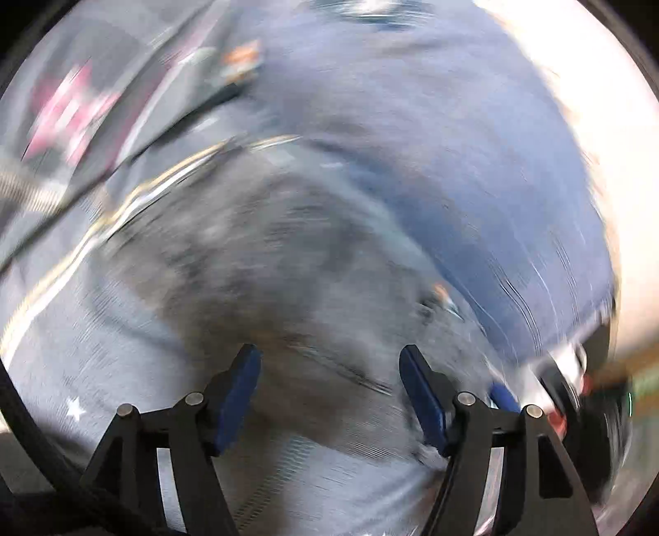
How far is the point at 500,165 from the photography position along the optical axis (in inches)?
12.44

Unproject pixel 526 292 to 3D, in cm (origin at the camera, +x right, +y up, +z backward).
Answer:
(44.1, -2.1, -43.9)

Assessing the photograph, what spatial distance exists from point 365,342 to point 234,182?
0.206 metres

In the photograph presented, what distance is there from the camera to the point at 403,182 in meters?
0.360

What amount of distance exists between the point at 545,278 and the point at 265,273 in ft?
1.907

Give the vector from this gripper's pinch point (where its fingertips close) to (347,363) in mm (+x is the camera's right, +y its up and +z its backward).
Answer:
(17, -37, -87)

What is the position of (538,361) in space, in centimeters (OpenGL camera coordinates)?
(58.1, -21.9, -49.7)

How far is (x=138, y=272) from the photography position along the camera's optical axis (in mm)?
143

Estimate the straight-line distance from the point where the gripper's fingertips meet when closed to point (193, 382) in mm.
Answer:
94

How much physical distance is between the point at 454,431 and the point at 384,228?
0.328 m

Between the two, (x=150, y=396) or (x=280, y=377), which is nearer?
(x=150, y=396)

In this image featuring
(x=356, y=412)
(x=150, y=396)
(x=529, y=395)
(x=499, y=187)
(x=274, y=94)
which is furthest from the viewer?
(x=529, y=395)

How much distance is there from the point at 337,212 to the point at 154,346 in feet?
0.817

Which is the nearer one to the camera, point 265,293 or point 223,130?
point 265,293

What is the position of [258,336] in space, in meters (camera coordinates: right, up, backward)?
(-0.053, -0.040, -0.183)

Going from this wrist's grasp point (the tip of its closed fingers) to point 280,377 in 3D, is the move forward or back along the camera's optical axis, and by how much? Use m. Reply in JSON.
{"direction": "forward", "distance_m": 0.048}

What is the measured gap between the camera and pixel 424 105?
0.285m

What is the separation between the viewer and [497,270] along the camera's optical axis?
423mm

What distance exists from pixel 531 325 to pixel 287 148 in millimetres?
666

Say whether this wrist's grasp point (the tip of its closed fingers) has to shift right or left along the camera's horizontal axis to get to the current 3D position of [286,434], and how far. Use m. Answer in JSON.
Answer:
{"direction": "left", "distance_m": 0.031}

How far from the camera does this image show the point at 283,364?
0.185 metres

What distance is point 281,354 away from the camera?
0.187m

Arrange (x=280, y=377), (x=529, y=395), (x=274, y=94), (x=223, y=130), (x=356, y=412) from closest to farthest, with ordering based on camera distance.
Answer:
(x=280, y=377) < (x=356, y=412) < (x=223, y=130) < (x=274, y=94) < (x=529, y=395)

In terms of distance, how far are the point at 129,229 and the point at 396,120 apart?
1.164 feet

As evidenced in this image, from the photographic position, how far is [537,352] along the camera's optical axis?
516 mm

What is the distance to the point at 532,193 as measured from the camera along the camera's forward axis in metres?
0.330
